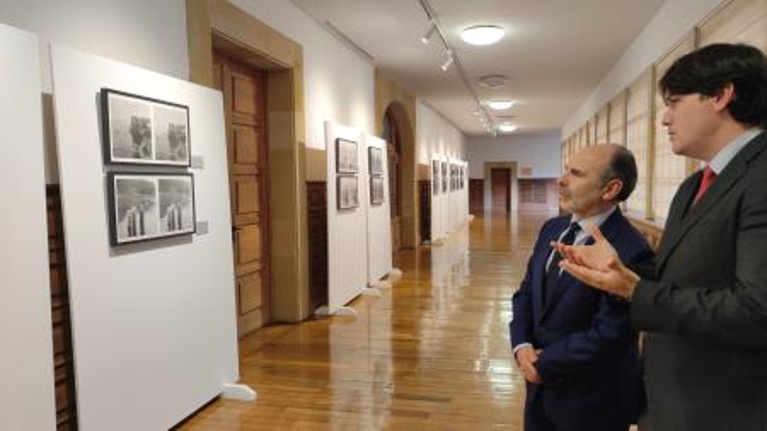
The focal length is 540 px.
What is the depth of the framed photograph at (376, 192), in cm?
742.0
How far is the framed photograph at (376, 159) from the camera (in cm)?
740.0
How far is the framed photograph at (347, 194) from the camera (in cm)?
620.7
